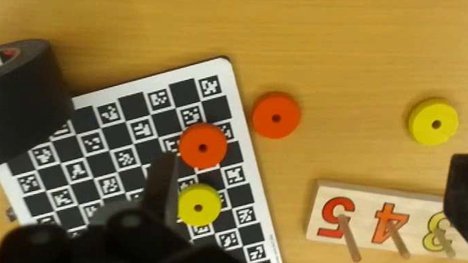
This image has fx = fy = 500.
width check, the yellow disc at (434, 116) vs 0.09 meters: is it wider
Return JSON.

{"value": false}

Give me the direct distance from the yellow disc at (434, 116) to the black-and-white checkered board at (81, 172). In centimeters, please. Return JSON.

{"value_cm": 28.1}

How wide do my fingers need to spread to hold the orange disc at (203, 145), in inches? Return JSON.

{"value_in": 1.5}

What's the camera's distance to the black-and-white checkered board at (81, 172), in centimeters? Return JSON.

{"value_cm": 40.4}

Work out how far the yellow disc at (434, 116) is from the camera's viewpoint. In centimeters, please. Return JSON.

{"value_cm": 38.9}

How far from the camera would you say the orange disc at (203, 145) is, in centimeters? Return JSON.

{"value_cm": 39.8}

